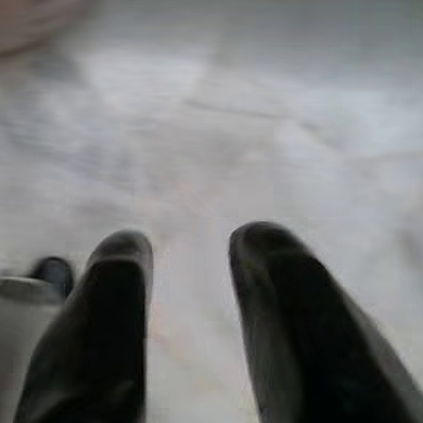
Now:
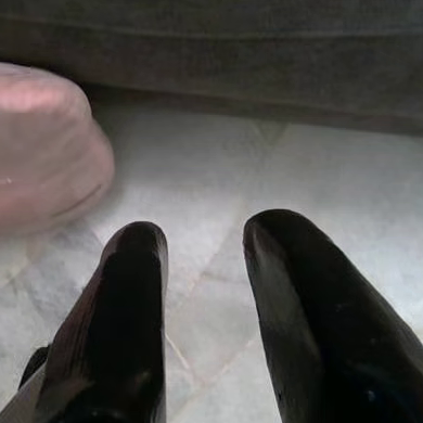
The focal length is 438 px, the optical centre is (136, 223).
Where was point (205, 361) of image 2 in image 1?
[189, 192]
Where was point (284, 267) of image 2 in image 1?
on the gripper
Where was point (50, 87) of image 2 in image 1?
out of view
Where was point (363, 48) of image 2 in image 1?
out of view
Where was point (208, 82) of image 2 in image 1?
out of view
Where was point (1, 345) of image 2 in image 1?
out of view
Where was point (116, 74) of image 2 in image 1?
out of view
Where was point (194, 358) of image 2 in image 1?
[178, 188]
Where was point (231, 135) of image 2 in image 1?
out of view
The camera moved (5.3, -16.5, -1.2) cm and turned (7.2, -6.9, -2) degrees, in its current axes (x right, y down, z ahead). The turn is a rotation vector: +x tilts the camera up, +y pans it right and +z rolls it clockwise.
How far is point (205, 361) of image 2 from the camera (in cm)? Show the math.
In image 1: (189, 192)
Lens distortion: small
Corrected for the turn = (189, 192) rotated by (-7.2, 6.9, 2) degrees = (244, 250)
Shift in y = 250 - 361 = -111 px
Pixels from centre = 250 - 223 = 27 px
Depth = (focal length * move down - pixels from centre * move ahead) / shift = (438 * (-16.5) - 27 * (-1.2)) / (-111) = (-7227 - (-32.4)) / (-111) = -7194.6 / (-111) = 64.8 cm
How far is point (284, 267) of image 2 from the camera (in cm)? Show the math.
In image 1: it moves with the camera, so can't triangulate
Depth by eye ~ 7.6 cm
